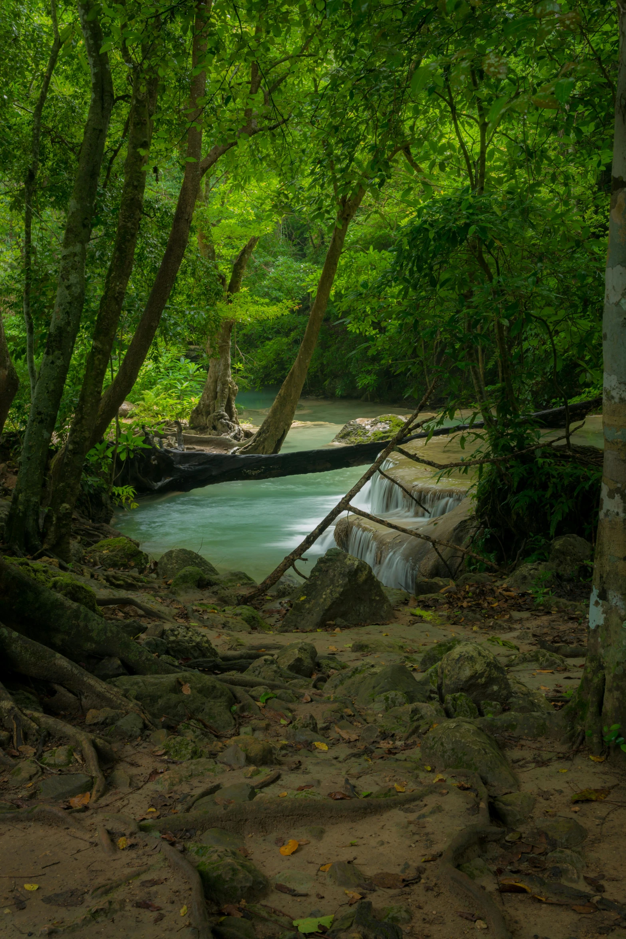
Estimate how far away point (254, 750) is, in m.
3.750
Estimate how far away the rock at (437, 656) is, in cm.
547.3
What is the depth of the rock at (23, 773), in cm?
321.7
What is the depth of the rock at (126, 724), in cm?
379.1
